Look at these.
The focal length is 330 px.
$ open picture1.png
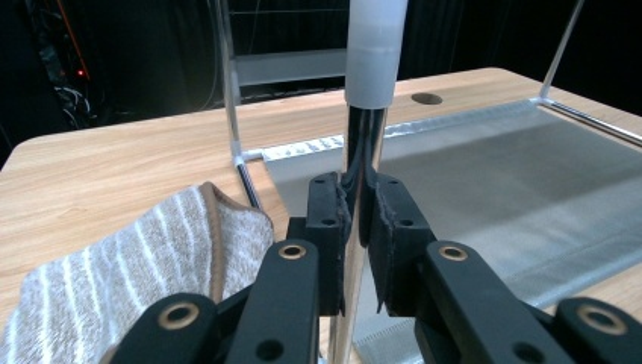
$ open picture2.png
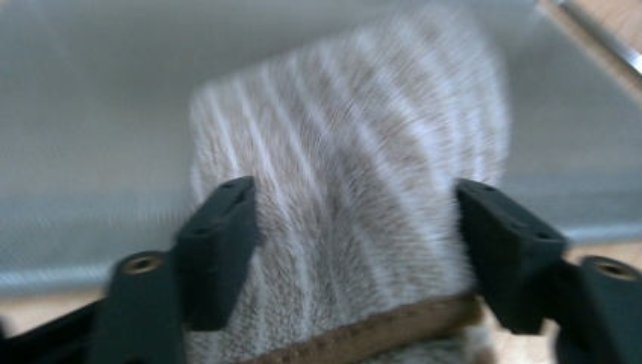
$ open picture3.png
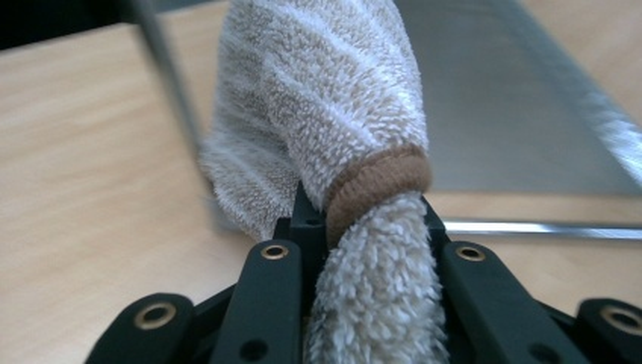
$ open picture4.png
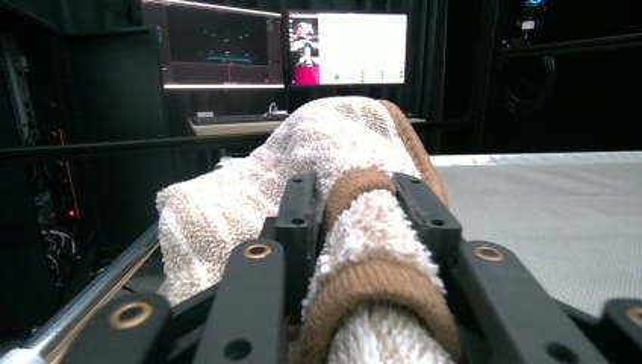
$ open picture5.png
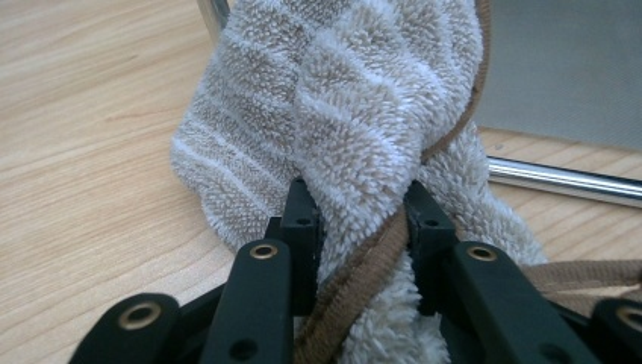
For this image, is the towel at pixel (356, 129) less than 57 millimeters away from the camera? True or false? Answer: false
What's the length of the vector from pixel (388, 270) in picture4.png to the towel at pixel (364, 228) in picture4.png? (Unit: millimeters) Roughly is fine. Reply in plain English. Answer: roughly 13 millimeters
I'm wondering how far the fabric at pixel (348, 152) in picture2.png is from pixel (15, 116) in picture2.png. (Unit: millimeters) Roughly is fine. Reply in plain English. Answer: Estimated: 156 millimeters.
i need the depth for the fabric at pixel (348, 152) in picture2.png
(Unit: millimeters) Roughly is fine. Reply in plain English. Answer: That's 119 millimeters.
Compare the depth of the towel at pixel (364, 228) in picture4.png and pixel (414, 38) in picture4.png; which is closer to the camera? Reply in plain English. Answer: the towel at pixel (364, 228) in picture4.png
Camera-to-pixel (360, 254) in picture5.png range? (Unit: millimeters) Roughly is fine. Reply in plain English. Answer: 76 millimeters from the camera.
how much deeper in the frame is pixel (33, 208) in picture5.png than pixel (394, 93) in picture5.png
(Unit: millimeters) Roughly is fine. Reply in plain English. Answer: About 64 millimeters.
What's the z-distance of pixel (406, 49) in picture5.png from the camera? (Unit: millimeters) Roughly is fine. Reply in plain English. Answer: Pixel (406, 49) in picture5.png sits about 90 millimeters away.
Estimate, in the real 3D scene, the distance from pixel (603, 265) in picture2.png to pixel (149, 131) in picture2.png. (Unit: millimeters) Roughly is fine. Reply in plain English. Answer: ~171 millimeters
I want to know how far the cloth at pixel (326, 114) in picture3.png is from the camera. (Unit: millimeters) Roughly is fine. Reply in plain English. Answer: The cloth at pixel (326, 114) in picture3.png sits about 88 millimeters away.
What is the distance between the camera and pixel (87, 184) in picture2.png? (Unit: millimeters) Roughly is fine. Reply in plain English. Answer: It's 136 millimeters away.
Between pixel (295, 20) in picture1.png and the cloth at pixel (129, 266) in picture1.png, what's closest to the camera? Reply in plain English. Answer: Going with the cloth at pixel (129, 266) in picture1.png.
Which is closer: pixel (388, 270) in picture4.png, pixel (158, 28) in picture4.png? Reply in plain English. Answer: The nearer one is pixel (388, 270) in picture4.png.
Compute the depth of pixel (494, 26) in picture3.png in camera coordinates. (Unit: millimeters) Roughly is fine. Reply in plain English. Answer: Roughly 353 millimeters.
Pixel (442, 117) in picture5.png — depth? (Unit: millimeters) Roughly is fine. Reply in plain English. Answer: Approximately 89 millimeters.
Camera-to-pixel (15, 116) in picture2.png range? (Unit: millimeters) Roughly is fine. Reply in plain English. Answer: 151 millimeters or so.
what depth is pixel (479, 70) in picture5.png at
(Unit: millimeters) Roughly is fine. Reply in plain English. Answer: Depth: 94 millimeters.
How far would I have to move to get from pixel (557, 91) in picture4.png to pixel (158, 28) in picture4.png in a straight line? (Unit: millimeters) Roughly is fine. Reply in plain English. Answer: About 1551 millimeters apart.
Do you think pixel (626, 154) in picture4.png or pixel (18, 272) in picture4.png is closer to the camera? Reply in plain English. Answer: Pixel (626, 154) in picture4.png sits closer.
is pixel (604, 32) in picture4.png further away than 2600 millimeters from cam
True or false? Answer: false
